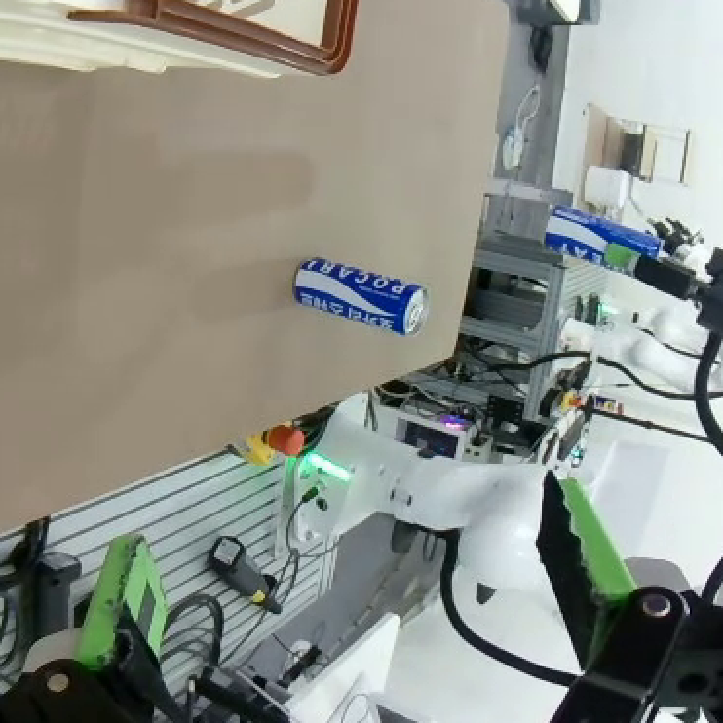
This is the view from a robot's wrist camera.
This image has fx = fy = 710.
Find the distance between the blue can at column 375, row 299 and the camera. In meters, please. approximately 0.676 m
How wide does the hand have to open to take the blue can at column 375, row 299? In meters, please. approximately 0.050 m
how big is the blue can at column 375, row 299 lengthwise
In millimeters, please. approximately 141 mm
